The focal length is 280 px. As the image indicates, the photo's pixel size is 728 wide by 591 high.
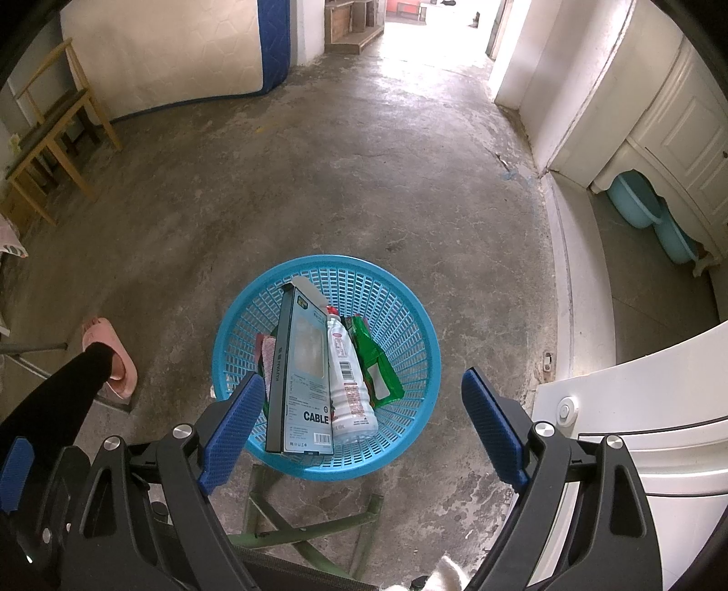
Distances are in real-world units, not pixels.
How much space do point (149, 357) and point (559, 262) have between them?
3.443 ft

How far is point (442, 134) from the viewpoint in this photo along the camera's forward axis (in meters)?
0.841

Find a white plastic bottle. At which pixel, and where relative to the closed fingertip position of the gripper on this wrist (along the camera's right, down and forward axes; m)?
(348, 382), offset (-0.018, 0.062, 0.200)

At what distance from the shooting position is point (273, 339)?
12.71 inches

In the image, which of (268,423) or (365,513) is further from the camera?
(365,513)

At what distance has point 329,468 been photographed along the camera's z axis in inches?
9.44

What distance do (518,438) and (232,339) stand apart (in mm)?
305

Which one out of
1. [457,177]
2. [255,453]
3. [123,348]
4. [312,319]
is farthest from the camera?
[457,177]

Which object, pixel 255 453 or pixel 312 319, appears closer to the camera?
pixel 255 453

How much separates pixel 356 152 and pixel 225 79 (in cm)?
75.9

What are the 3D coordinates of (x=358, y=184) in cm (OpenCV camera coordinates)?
(-0.9, -31.4, 70.7)

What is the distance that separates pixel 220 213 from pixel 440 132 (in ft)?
2.547

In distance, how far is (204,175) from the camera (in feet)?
2.355

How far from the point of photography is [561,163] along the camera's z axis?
0.731 meters

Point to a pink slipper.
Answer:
(126,362)

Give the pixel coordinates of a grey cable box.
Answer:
(302, 377)

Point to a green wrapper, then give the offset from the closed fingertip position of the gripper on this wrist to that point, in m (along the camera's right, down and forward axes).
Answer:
(373,359), offset (0.015, 0.043, 0.252)

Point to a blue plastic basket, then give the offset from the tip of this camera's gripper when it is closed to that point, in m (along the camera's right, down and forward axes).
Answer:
(410, 328), offset (0.057, -0.004, 0.207)

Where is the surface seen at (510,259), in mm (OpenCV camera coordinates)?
(375, -105, 634)

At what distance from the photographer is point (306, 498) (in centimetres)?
40.3

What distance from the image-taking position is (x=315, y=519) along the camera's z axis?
1.267 feet

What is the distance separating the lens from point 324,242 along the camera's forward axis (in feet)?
2.047
